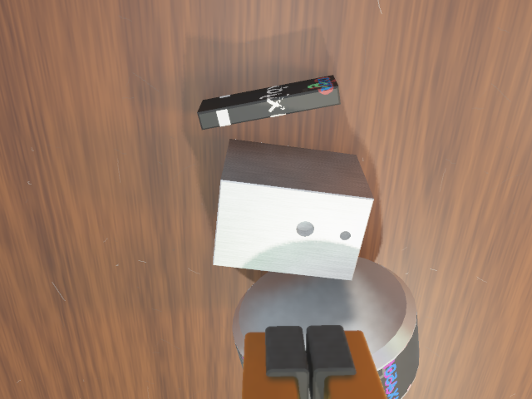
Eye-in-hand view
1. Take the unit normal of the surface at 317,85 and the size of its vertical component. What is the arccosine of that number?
Roughly 90 degrees
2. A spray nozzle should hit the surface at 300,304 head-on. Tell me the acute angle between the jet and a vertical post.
Roughly 90 degrees
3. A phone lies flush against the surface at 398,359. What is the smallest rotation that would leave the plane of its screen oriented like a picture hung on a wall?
Roughly 47 degrees
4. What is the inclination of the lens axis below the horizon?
Roughly 62 degrees
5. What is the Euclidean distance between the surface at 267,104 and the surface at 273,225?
Roughly 5 cm
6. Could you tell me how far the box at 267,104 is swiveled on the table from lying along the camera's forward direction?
Roughly 78 degrees
